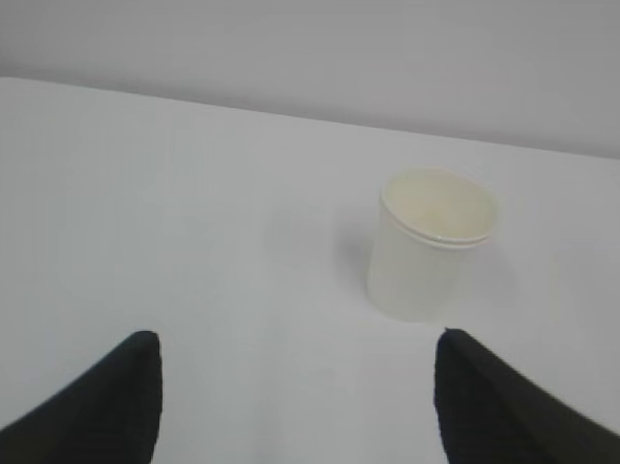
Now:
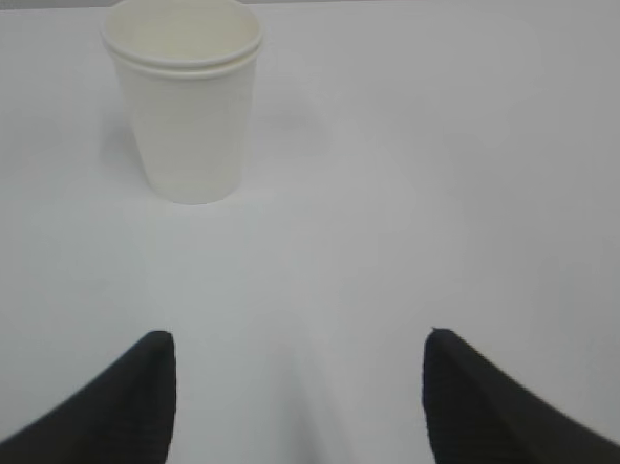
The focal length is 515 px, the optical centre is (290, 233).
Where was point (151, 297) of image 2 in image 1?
[361, 397]
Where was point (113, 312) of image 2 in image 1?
[333, 401]
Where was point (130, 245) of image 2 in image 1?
[347, 346]
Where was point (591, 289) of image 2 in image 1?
out of view
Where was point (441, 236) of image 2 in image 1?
[609, 414]
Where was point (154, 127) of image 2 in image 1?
[392, 265]
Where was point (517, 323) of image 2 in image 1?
out of view
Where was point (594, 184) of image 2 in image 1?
out of view
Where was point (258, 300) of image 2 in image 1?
hidden
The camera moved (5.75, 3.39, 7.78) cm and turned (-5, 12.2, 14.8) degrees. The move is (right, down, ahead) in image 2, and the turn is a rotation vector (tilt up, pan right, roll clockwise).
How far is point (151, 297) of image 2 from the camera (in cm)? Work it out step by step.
Match in image 1: (361, 397)
Lens distortion: small
Without the rotation = (361, 397) rotated by (5, -12.2, -14.8) degrees = (284, 338)
Parallax in x = 284 - 151 = 133 px
Pixels from centre = 284 - 290 = -6 px
Depth = (focal length * move right - pixels from centre * move ahead) / parallax = (515 * 5.75 - (-6) * 7.78) / 133 = (2961.25 - (-46.68)) / 133 = 3007.93 / 133 = 22.6 cm
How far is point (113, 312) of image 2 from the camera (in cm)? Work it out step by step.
Match in image 1: (333, 401)
Lens distortion: small
Without the rotation = (333, 401) rotated by (5, -12.2, -14.8) degrees = (259, 350)
Parallax in x = 259 - 113 = 146 px
Pixels from centre = 259 - 290 = -31 px
Depth = (focal length * move right - pixels from centre * move ahead) / parallax = (515 * 5.75 - (-31) * 7.78) / 146 = (2961.25 - (-241.18)) / 146 = 3202.43 / 146 = 21.9 cm
